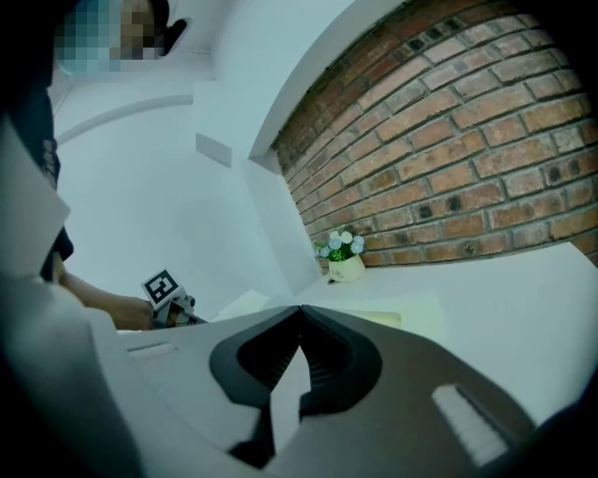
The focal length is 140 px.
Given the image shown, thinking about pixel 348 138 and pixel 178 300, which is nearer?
pixel 178 300

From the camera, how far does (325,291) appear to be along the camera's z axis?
0.458 m

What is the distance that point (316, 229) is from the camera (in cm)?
64.6

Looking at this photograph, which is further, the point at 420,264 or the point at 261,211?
the point at 261,211

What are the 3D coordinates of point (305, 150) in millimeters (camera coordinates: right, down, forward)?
(10, -360, 536)

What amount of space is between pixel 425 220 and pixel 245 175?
0.717m

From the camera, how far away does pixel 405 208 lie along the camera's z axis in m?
0.334

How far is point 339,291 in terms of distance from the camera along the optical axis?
41.9 cm

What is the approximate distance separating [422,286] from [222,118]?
43.04 inches

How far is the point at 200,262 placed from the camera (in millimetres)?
551

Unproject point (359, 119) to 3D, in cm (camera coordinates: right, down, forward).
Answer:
(16.9, -35.2, 33.2)

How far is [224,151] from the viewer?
0.614 metres

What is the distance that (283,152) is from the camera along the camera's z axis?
0.637 meters

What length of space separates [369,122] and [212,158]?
78.1 cm

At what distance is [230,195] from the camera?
2.216 feet

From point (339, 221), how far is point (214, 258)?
574mm

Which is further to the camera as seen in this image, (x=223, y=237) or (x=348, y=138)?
(x=223, y=237)
